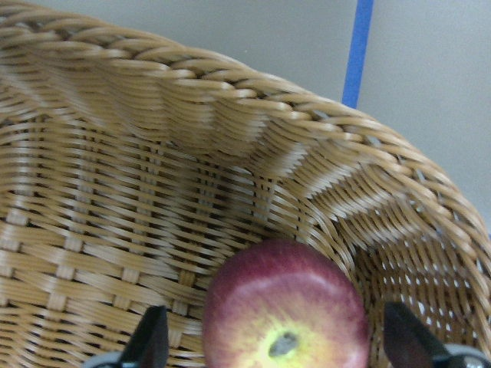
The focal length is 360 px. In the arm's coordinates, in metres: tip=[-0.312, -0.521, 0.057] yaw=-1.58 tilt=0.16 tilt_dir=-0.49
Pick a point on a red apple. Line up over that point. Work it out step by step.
Red apple: pixel (284, 308)
Where the gripper would land: (273, 312)
Error right in the image ≈ 0.005 m
Error up in the image ≈ 0.001 m
Image right, in the arm's axes = (cos(yaw), sin(yaw)) = (cos(-1.58), sin(-1.58)) = (-0.009, -1.000)
Image up, in the arm's axes = (-sin(yaw), cos(yaw)) = (1.000, -0.009)
Move = error right · image right + error up · image up = 0.005 · (-0.009, -1.000) + 0.001 · (1.000, -0.009) = (0.001, -0.005) m
New position = tip + move = (-0.312, -0.521) + (0.001, -0.005) = (-0.311, -0.526) m
Length of the move = √(0.001² + (-0.005)²) = 0.005 m
Lined up before the move (within 0.02 m)? 0.005 < 0.02, so yes
